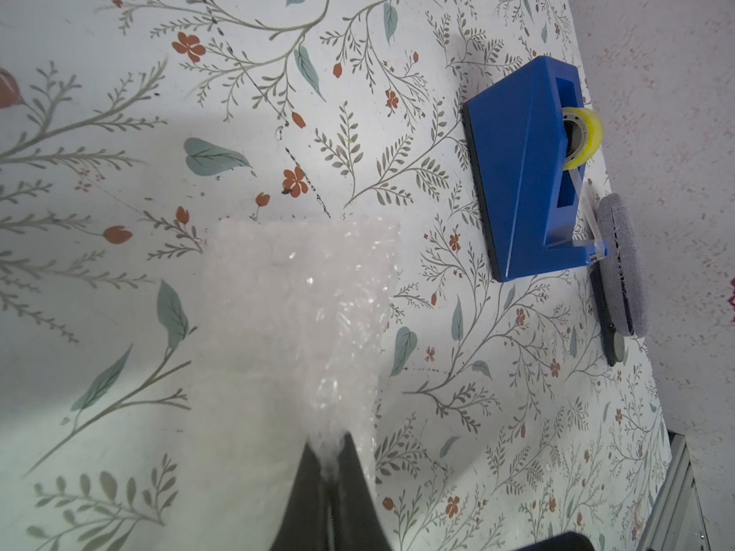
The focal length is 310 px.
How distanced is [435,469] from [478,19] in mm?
353

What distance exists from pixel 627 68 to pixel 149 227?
0.65 meters

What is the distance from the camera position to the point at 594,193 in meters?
0.42

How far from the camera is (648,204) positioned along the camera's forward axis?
20.15 inches

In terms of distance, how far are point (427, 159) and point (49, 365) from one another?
23.6 centimetres

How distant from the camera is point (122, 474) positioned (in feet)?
0.38

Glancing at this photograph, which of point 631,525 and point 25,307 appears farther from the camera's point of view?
point 631,525

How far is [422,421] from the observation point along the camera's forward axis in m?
0.21

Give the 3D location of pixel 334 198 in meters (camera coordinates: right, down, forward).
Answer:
(-0.021, -0.043, 0.183)

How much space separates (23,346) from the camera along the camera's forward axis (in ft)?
0.33

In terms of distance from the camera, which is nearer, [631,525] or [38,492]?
[38,492]

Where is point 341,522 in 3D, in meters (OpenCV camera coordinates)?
(-0.006, 0.047, 0.063)

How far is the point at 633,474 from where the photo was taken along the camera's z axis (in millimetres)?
412

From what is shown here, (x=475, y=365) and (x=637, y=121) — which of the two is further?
(x=637, y=121)

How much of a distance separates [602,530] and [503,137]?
1.295 feet

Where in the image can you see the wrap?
(298, 310)

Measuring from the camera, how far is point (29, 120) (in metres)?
0.11

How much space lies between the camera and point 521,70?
0.813 feet
